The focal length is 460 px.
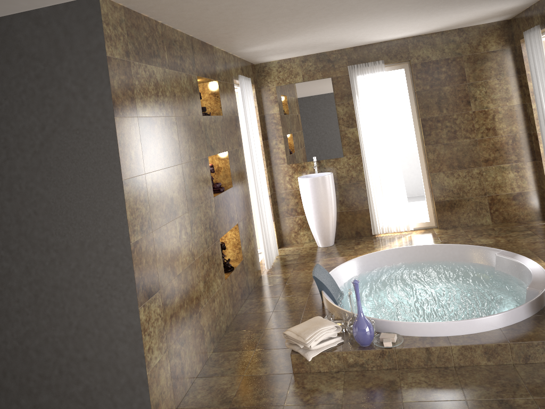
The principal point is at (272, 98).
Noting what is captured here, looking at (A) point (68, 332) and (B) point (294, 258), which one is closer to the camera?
(A) point (68, 332)

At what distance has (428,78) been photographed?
19.5ft

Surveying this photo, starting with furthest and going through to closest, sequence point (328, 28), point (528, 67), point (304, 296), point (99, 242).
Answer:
point (528, 67) → point (328, 28) → point (304, 296) → point (99, 242)

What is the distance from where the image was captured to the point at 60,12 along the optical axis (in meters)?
2.70

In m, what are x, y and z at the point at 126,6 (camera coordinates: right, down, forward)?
(-0.93, -0.59, 2.94)

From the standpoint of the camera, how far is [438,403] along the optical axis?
247 centimetres

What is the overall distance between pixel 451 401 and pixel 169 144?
2283 millimetres

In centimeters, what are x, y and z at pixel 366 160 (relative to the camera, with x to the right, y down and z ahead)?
(124, 81, 606)

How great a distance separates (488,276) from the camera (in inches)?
154

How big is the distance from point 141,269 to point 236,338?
4.61ft

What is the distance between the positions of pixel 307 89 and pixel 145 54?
3.40 meters

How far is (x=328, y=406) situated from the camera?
102 inches

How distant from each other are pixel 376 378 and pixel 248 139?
9.63 feet

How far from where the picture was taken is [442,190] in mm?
5868

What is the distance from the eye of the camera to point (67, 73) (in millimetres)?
2684

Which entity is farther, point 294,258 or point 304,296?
point 294,258

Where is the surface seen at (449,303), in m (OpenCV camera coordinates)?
(1.35, 1.55, 3.49)

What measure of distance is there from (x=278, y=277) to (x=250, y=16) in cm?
286

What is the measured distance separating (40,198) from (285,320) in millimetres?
2225

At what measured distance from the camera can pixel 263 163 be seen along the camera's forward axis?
6129 mm

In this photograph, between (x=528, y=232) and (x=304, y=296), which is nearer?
(x=304, y=296)

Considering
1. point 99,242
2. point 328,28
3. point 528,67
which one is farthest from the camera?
point 528,67

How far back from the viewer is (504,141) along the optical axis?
18.8 ft
